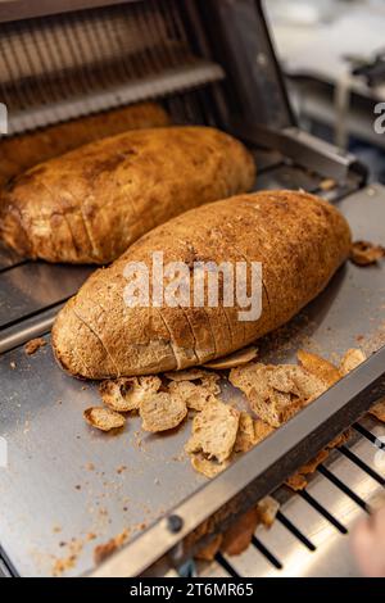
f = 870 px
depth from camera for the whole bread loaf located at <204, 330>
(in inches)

~31.8 inches.

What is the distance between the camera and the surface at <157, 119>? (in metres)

~1.097 metres.

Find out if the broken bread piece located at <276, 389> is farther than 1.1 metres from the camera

Nope.

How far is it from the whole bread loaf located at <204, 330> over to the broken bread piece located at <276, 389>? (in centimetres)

~8.6 centimetres.

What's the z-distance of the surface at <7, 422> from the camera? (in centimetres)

~78.0 centimetres.

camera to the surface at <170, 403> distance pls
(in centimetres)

~78.6 centimetres.

